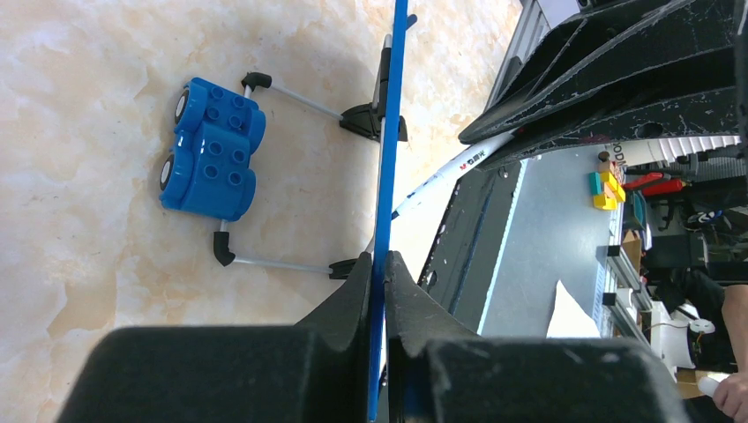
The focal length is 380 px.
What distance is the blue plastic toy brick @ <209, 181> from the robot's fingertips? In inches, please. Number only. 5.8
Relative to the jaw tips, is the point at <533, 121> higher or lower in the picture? higher
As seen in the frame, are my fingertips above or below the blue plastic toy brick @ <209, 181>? below
